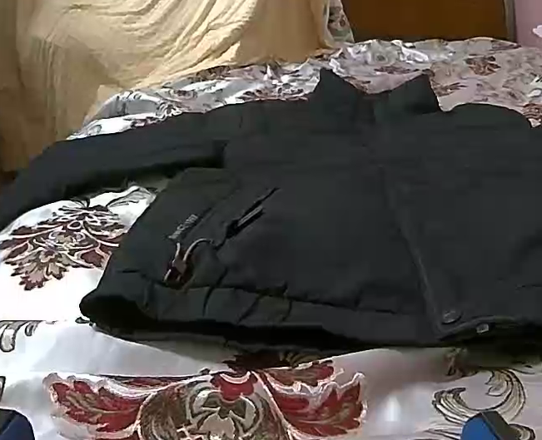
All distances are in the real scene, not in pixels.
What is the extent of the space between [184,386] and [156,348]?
0.181 feet

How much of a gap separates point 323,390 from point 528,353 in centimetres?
13.5

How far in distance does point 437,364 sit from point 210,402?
13.6 cm

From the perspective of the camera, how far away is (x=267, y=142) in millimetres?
707

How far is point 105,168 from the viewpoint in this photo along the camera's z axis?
67.5cm

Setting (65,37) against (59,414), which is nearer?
(59,414)

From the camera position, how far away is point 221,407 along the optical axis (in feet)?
0.742

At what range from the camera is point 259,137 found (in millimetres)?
735

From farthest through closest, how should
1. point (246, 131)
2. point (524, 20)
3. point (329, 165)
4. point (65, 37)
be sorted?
point (524, 20) → point (65, 37) → point (246, 131) → point (329, 165)

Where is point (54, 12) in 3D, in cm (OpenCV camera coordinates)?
(-65.3, -65.5, 138.5)

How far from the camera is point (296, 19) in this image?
176.2cm

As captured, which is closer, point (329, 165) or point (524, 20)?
point (329, 165)

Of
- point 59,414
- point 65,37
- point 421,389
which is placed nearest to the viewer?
point 59,414

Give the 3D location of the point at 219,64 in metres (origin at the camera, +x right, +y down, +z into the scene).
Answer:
(-0.143, -0.443, 1.403)

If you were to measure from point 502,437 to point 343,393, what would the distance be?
6.57 inches

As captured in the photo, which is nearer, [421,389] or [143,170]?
[421,389]

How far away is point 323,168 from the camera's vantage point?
0.608 m

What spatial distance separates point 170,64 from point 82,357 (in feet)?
4.161

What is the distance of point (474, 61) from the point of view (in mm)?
1271

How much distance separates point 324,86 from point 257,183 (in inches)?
15.10

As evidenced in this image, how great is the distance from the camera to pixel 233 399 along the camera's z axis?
0.233 m

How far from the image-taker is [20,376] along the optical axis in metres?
0.227

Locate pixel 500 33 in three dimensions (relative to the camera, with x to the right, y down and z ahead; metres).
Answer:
(0.952, -0.789, 1.879)
